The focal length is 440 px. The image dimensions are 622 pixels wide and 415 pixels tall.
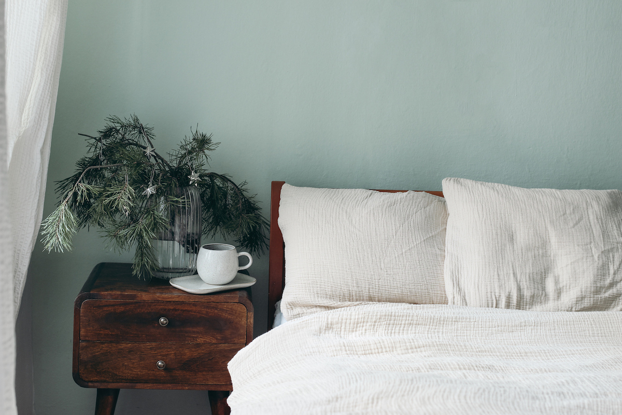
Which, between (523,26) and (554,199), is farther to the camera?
(523,26)

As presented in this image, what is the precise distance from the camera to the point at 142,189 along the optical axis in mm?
1407

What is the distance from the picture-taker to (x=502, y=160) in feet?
5.74

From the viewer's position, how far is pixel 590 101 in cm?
175

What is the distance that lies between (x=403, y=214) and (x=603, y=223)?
0.64 m

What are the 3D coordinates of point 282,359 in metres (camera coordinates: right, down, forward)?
(-0.06, 0.34, 0.98)

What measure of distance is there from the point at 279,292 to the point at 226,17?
1.03 meters

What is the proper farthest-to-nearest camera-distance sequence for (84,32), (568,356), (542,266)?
(84,32), (542,266), (568,356)

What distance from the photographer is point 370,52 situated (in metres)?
1.67

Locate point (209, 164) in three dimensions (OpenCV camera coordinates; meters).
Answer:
(-0.39, -0.16, 1.65)

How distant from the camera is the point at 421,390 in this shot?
0.77 metres

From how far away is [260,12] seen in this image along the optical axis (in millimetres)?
1627

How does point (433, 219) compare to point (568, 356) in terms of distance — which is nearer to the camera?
point (568, 356)

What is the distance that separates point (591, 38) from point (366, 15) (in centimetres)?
90

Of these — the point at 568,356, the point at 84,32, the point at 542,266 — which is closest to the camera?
the point at 568,356

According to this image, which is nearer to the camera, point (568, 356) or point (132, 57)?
point (568, 356)

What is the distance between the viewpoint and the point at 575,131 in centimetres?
176

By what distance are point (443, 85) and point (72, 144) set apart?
4.67 feet

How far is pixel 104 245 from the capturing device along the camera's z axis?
1653 millimetres

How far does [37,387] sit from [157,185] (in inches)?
39.1

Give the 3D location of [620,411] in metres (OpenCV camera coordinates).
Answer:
(0.53, 0.35, 0.75)

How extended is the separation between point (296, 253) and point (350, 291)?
21 centimetres

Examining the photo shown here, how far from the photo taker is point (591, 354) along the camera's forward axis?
100 centimetres
